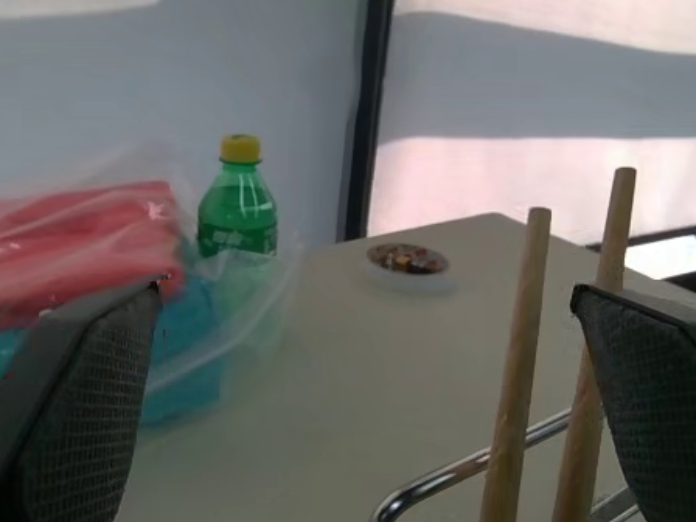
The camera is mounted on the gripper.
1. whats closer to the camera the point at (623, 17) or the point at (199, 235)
The point at (199, 235) sits closer.
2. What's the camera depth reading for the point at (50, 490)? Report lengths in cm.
6.1 cm from the camera.
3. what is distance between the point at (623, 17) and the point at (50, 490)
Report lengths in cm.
~122.7 cm
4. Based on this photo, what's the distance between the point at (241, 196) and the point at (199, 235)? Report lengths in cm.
My estimate is 4.3 cm.
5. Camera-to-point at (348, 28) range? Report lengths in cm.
About 83.5 cm.
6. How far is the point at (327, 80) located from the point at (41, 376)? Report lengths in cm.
Approximately 82.6 cm.
